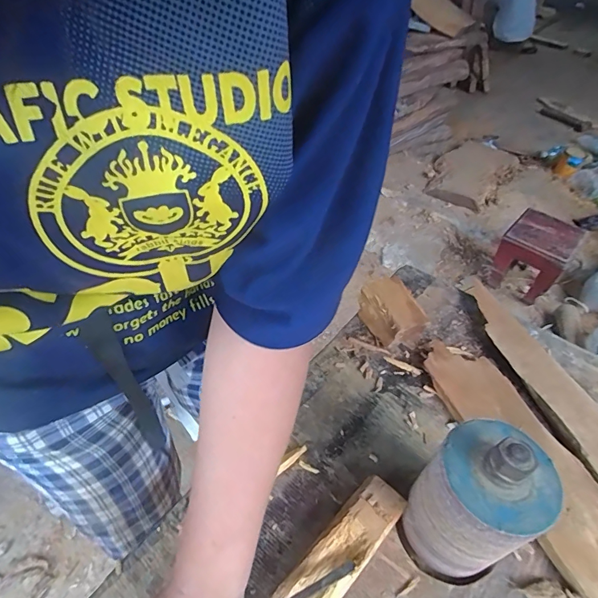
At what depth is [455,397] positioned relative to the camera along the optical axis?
557mm

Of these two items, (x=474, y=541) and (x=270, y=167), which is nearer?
(x=270, y=167)

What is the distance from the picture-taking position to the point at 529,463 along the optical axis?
33.0cm

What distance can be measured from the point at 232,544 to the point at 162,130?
0.272 metres

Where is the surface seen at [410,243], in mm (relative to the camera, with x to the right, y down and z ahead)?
(543, -270, 1989)

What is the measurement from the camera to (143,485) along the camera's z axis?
0.521 meters

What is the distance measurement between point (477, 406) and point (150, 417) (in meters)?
0.409

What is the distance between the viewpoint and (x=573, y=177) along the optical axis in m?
2.297

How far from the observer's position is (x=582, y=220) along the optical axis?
204.4 centimetres

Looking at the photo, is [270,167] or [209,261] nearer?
[270,167]

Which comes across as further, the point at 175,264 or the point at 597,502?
the point at 597,502

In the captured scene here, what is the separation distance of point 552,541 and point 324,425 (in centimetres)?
27.7

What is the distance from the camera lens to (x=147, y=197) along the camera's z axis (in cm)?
14.9

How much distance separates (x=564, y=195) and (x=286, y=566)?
245.1cm

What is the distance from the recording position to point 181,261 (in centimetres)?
19.4

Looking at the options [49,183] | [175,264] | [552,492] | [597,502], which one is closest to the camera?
[49,183]

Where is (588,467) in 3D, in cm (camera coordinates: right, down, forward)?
(35.5, 20.7, 50.3)

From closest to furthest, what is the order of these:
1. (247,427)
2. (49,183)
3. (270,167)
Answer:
(49,183) < (270,167) < (247,427)

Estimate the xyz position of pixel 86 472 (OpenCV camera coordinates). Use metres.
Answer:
(-0.230, 0.187, 0.443)

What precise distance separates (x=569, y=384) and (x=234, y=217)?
607 millimetres

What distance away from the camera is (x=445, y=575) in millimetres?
428

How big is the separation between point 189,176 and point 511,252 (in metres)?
1.723

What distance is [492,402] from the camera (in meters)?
0.551
